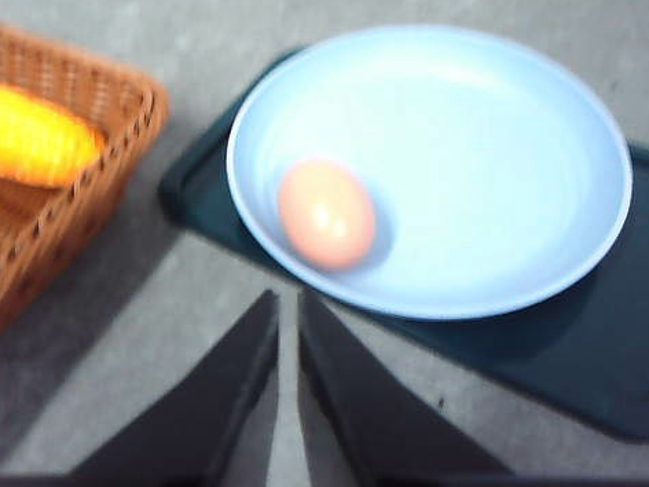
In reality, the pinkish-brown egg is 4.2 centimetres wide.
